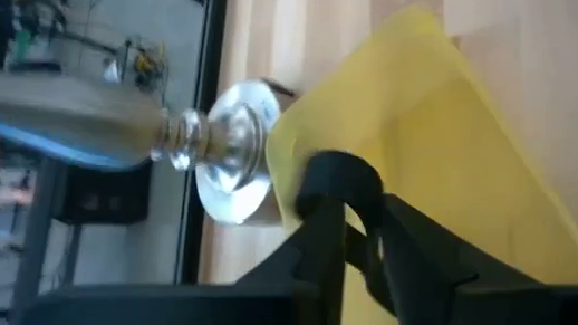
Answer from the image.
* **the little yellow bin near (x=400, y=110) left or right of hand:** Right.
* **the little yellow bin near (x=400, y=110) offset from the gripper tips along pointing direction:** 0.127 m.
